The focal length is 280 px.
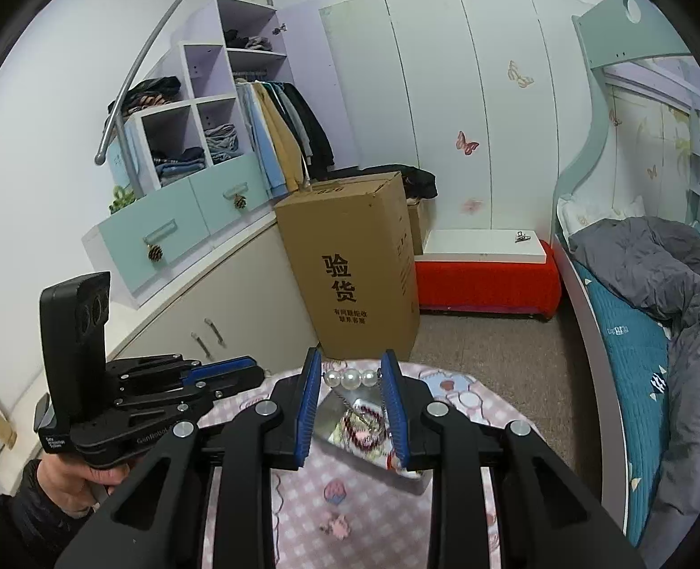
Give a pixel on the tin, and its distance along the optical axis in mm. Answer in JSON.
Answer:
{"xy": [346, 435], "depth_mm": 313}

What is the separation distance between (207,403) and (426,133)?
150.2cm

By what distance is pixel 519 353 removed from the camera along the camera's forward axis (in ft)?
3.718

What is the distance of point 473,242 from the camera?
52.56 inches

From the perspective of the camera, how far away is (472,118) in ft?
3.680

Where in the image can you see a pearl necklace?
(350,378)

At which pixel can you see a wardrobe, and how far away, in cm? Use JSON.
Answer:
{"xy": [193, 211], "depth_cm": 82.5}

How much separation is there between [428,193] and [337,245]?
59.8cm

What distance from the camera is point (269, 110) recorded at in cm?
101.1

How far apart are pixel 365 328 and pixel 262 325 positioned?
0.444 meters

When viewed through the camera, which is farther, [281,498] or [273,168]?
[273,168]

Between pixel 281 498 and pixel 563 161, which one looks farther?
pixel 563 161

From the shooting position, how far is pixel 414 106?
119.9 cm

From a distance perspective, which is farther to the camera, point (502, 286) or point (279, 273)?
point (502, 286)

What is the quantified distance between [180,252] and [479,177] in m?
1.427

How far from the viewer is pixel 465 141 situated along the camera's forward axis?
121.0cm

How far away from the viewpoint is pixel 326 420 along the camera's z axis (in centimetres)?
30.6

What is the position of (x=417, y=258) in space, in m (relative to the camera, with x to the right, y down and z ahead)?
(0.336, -0.129, 1.346)

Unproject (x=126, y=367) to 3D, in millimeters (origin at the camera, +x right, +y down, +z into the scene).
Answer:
(-174, 64, 156)

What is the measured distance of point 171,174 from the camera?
28.85 inches
